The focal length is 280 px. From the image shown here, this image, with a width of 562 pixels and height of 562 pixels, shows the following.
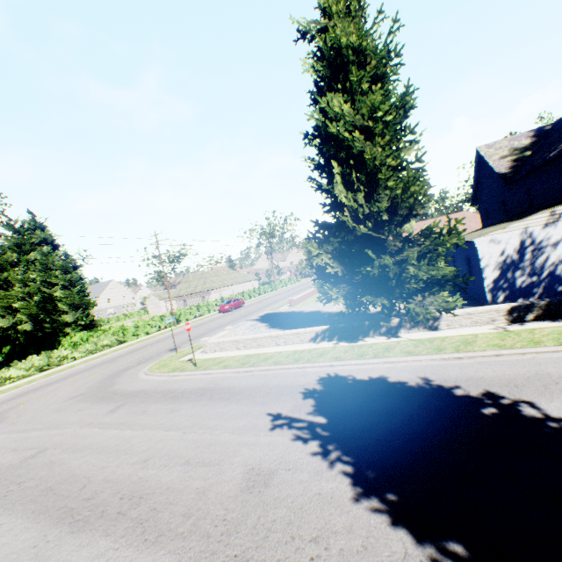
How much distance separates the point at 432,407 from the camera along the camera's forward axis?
666cm

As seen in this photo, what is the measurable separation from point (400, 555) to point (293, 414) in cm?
430

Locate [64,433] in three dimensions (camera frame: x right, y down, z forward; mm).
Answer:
(-7517, 5291, 9758)

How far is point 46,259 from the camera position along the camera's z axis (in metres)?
36.9

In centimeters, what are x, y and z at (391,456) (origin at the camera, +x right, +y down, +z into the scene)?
(212, 336, 539)

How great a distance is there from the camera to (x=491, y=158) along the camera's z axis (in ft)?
77.9

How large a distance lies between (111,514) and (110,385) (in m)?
10.8

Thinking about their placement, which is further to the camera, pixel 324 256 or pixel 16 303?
pixel 16 303

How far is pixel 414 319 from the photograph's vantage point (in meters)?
12.2

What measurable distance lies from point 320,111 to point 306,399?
14269 mm

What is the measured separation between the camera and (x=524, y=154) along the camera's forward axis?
22.3 m

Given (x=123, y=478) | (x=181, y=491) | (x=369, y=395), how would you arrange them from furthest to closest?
(x=369, y=395), (x=123, y=478), (x=181, y=491)

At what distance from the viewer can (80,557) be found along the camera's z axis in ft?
15.2

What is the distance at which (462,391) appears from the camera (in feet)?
23.3

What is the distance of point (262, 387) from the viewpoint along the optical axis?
33.0ft

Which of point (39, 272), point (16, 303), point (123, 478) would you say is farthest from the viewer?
point (16, 303)

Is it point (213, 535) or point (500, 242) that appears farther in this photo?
point (500, 242)

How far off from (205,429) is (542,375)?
29.3ft

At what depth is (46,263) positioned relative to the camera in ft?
123

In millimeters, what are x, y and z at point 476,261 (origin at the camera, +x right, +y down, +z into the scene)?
(10174, -1029, 14633)

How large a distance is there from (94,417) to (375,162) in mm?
14806

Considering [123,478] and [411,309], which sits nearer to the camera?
[123,478]

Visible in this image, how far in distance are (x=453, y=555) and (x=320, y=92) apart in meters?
16.0
